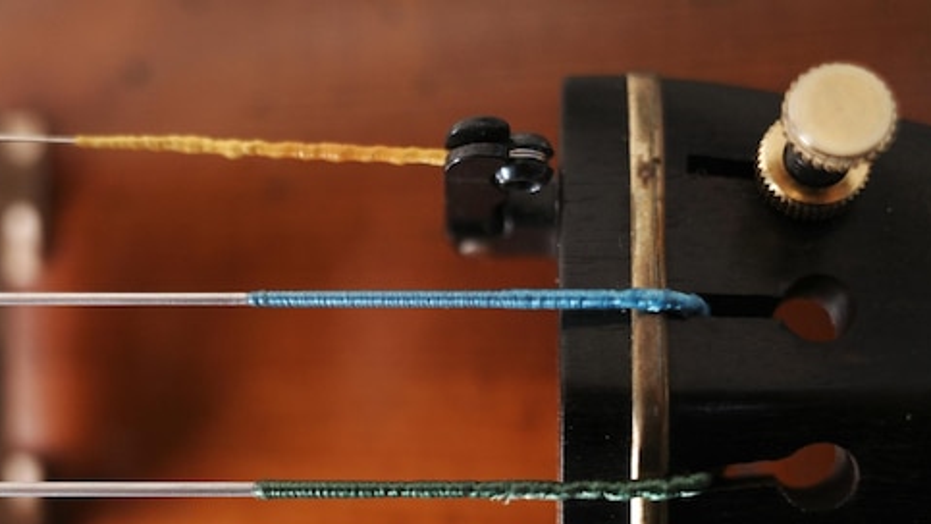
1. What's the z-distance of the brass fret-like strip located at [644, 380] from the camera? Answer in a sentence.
From where the picture was taken, the brass fret-like strip located at [644, 380] is about 9.4 cm away.
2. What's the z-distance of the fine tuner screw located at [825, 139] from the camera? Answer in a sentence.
From where the picture was taken, the fine tuner screw located at [825, 139] is about 9.0 cm away.
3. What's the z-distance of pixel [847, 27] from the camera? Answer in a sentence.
From where the picture was taken, pixel [847, 27] is about 12.1 cm away.
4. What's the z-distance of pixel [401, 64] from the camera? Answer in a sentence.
From where the picture was taken, pixel [401, 64] is about 13.1 cm away.
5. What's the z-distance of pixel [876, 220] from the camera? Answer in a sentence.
From where the picture was taken, pixel [876, 220] is about 9.9 cm away.
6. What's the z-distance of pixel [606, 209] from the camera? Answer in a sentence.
From where the picture was taken, pixel [606, 209] is about 9.6 cm away.
